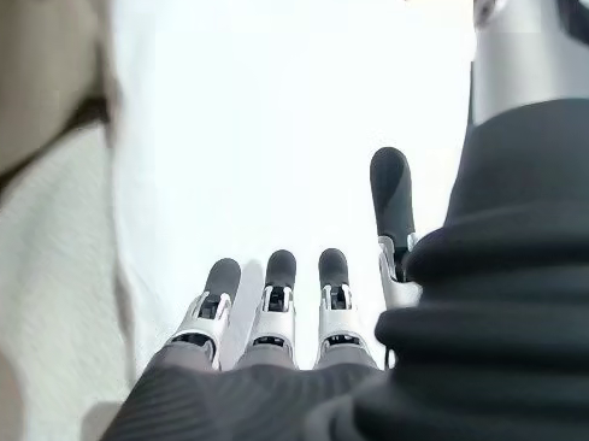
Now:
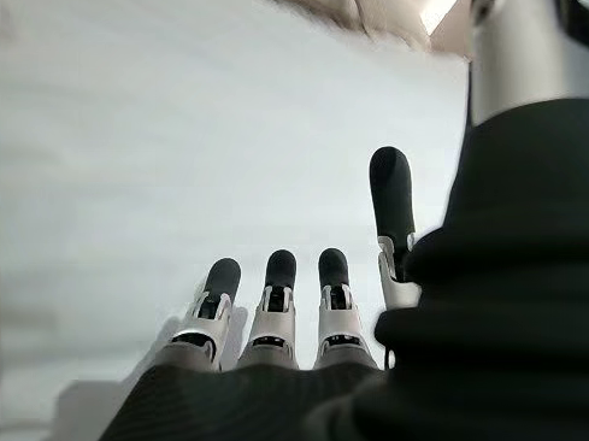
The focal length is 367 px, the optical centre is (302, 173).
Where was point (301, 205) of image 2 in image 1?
[240, 114]
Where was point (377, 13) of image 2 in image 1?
out of view
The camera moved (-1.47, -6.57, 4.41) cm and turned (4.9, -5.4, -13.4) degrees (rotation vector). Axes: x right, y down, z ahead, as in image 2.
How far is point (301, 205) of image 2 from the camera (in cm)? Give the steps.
In image 1: (240, 114)
Lens distortion: small
Without the rotation = (240, 114) rotated by (-4.9, 5.4, 13.4) degrees = (287, 138)
Parallax in y = 138 - 205 = -67 px
Pixels from centre = 138 - 173 = -35 px
Depth = (focal length * move down - pixels from centre * move ahead) / parallax = (367 * (-6.57) - (-35) * 4.41) / (-67) = (-2411.19 - (-154.35)) / (-67) = -2256.84 / (-67) = 33.7 cm
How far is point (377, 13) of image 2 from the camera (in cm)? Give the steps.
In image 1: out of view, so can't triangulate
Estimated depth ≈ 136.7 cm
